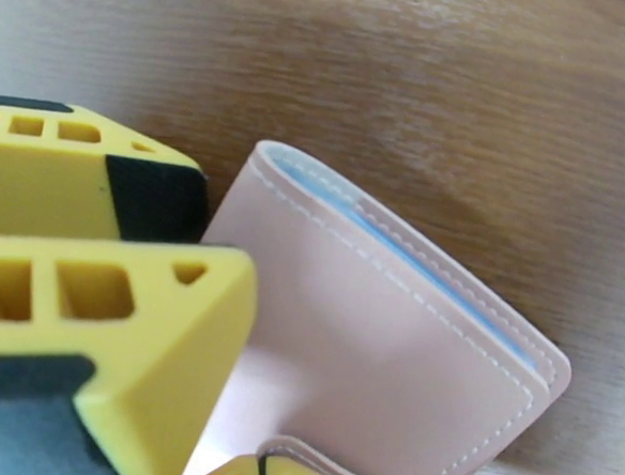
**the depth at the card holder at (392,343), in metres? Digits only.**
0.08

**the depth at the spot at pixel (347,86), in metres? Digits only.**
0.08

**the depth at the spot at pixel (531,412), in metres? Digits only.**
0.07

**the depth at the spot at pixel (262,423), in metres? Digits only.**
0.09

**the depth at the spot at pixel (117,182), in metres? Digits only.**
0.08

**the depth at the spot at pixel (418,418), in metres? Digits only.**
0.08

